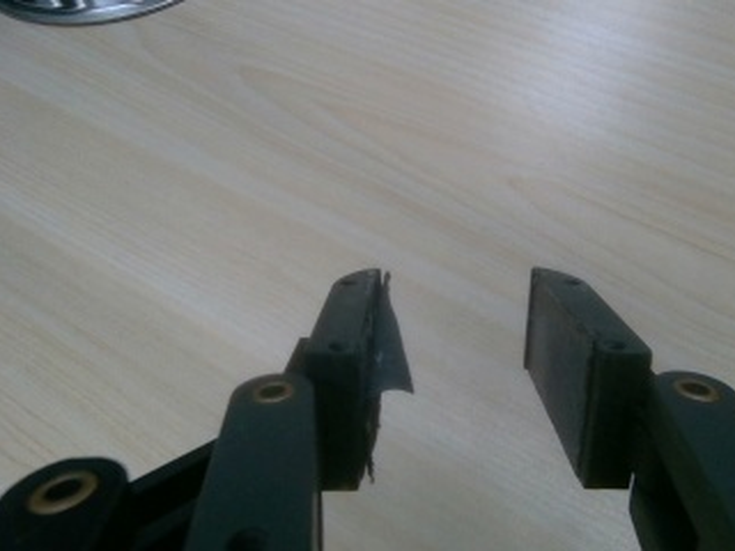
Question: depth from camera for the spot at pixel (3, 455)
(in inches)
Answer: 7 in

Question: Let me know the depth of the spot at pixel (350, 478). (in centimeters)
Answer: 8 cm

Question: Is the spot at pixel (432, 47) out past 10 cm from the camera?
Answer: Yep

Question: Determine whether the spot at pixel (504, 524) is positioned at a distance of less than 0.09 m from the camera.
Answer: Nope

